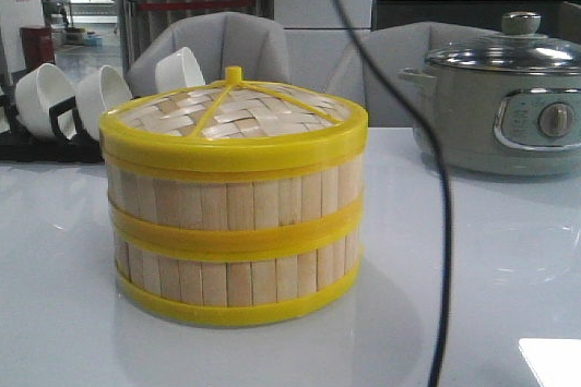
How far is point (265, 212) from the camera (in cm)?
37.1
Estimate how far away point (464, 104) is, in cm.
66.9
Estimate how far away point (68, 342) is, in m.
0.391
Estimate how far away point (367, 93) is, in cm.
107.9
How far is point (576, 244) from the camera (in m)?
0.530
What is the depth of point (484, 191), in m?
0.680
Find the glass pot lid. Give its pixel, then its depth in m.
(521, 45), 0.699 m
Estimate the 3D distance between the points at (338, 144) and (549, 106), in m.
0.376
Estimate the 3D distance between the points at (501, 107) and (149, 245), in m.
0.465
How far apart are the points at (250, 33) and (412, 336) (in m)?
1.325
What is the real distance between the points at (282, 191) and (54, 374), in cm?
19.7
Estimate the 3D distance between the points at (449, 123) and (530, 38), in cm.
15.7
